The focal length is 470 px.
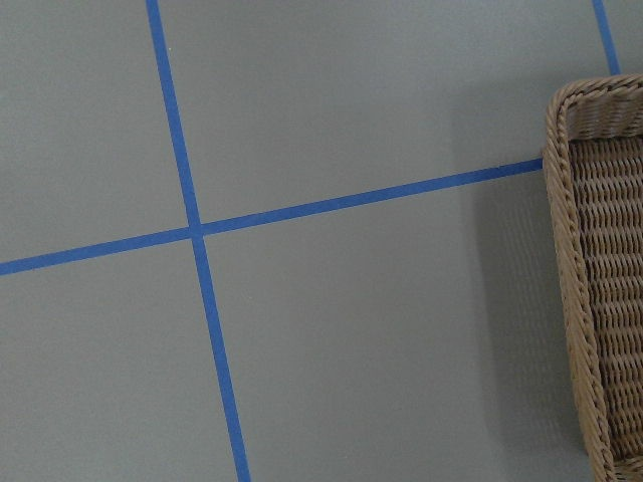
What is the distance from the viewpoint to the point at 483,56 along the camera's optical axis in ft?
1.382

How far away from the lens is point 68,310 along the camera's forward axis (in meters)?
0.384

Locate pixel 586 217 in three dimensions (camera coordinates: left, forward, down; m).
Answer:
(-0.230, 0.404, -0.022)

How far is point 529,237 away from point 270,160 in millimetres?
238

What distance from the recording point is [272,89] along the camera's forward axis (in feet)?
1.335

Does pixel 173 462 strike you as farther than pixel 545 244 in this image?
No

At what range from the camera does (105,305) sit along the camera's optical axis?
15.21 inches

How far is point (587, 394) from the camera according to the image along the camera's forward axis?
33.8 cm

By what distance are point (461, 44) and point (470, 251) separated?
0.614 feet

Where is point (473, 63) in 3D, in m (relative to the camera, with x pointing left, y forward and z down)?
(-0.137, 0.420, -0.162)

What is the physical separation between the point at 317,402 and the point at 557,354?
0.212 m

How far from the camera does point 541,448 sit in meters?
0.401

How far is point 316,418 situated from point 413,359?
0.095 metres

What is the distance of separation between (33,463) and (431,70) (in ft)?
1.547

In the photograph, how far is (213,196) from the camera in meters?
0.398

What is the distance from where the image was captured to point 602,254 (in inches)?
15.81

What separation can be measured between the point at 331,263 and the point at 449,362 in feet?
0.434

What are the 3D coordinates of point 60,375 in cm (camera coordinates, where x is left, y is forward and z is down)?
(21.3, 38.1, 10.8)

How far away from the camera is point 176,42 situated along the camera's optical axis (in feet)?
1.327
